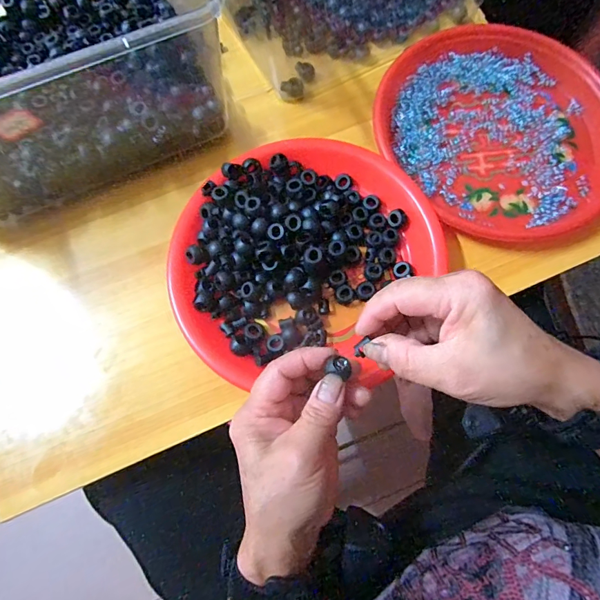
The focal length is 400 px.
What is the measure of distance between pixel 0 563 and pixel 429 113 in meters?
1.114

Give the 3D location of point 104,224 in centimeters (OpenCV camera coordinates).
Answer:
(-20.3, -8.0, 42.7)

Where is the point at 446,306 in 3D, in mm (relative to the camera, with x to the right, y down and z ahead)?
(78, 4, 206)

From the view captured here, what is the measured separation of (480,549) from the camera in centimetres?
21.6

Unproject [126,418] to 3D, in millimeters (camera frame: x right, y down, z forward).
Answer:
(-142, 97, 336)

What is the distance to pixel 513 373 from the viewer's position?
196 mm

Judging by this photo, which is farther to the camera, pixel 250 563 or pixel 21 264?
pixel 21 264

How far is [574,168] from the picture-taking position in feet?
1.235

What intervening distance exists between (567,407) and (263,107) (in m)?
0.382

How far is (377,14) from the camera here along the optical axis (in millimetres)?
425

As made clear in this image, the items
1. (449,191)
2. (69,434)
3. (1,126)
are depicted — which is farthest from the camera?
(449,191)

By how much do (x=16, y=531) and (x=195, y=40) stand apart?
0.996m

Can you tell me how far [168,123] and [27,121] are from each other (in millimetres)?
106

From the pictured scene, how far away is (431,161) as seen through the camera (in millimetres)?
378

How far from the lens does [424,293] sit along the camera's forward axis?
0.212 m

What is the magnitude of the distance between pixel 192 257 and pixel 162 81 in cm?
17.9

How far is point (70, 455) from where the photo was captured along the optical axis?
337mm

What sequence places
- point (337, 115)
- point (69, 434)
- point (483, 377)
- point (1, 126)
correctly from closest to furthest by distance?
1. point (483, 377)
2. point (1, 126)
3. point (69, 434)
4. point (337, 115)

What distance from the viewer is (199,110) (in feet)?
1.187

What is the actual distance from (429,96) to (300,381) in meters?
0.323

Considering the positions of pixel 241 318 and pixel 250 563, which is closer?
pixel 250 563

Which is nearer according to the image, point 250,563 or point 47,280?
point 250,563

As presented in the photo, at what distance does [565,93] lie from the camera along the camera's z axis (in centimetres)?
40.2
